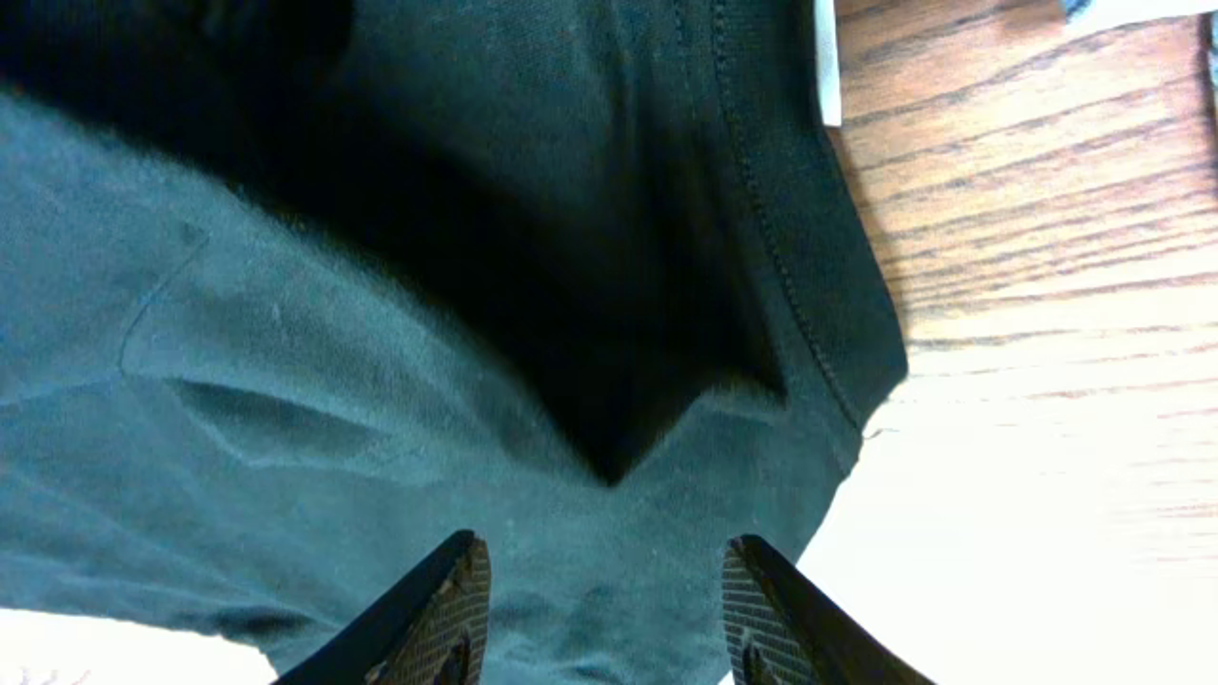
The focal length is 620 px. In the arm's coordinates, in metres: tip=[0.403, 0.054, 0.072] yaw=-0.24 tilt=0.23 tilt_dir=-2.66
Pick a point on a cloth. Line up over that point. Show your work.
Cloth: at (442, 284)
Spot straight below the gripper: (655, 326)
Gap right in the picture ≈ -0.052 m
Gap up in the picture ≈ 0.009 m
Picture right, in the arm's axes = (cos(yaw), sin(yaw)) = (cos(-0.24), sin(-0.24)) = (0.971, -0.238)
Picture up, in the arm's axes = (-sin(yaw), cos(yaw)) = (0.238, 0.971)
Move = gap right × picture right + gap up × picture up = -0.052 × (0.971, -0.238) + 0.009 × (0.238, 0.971) = (-0.048, 0.021) m
New position = tip + move = (0.403, 0.054) + (-0.048, 0.021) = (0.355, 0.075) m
Length of the move = √((-0.048)² + 0.021²) = 0.052 m
Already lined up (within 0.02 m)? 0.052 ≥ 0.02, so no
